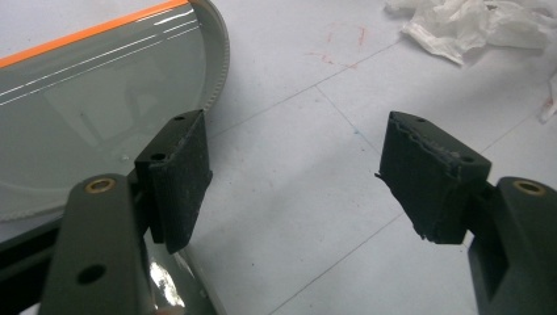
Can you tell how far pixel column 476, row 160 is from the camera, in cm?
7.2 cm

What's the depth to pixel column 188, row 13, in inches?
8.2 in

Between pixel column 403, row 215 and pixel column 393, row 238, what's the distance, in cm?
1.3 cm

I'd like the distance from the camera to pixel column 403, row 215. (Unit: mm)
142 mm

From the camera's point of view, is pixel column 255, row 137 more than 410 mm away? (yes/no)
no

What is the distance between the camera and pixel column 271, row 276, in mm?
128 mm

